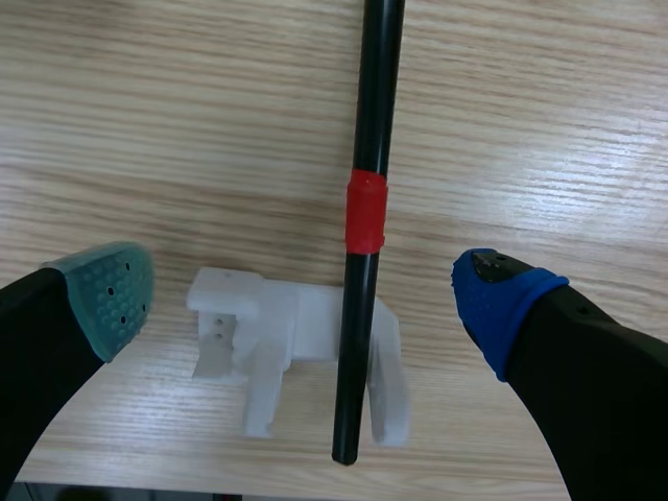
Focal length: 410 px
Prompt: In terms of distance from the camera, does the spot at pixel x=302, y=174 exceed the black charging rod at x=367, y=125?
Response: yes

Prompt: When you look at this photo, can you tell me which of the two, the white stand at x=297, y=346 or the spot at pixel x=87, y=331, is positioned farther away from the camera that took it?
Response: the white stand at x=297, y=346

Prompt: If I drew a straight line from the spot at pixel x=440, y=337 to the white stand at x=297, y=346, how long would it be?
Response: around 77 millimetres

Prompt: Depth estimate for the spot at pixel x=515, y=349, please.
Response: around 96 millimetres

Prompt: What distance separates the spot at pixel x=440, y=337 from the camera?
Response: around 206 millimetres

Prompt: From where this photo was taken, how far away is the spot at pixel x=260, y=64?
Response: around 143 millimetres

